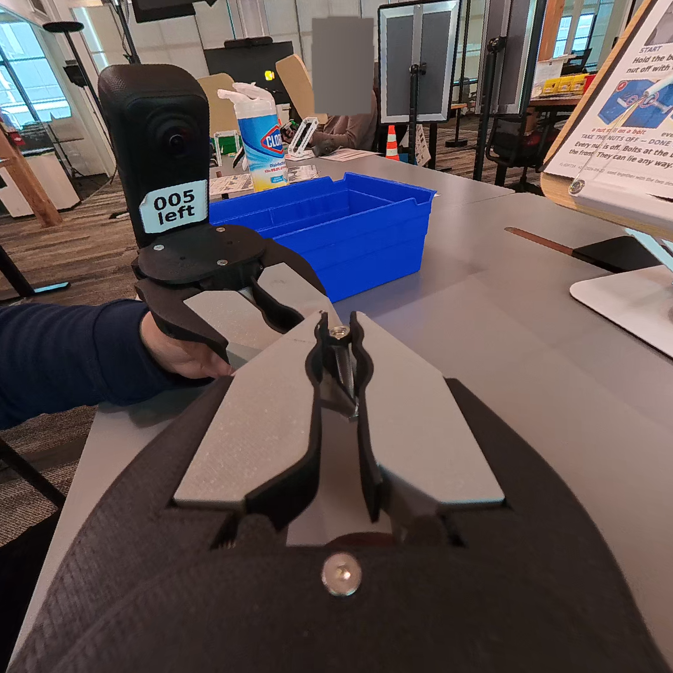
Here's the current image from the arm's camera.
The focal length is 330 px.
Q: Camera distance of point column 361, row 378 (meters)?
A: Point column 361, row 378 sits about 0.110 m away.
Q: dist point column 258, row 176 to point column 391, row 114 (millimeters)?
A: Close to 788 mm.
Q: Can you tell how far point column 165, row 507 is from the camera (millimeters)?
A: Roughly 62 mm.
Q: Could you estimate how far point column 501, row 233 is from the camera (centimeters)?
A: That's 53.4 cm.
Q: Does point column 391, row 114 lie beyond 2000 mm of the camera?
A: no
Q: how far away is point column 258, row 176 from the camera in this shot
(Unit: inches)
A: 28.7 in from the camera.
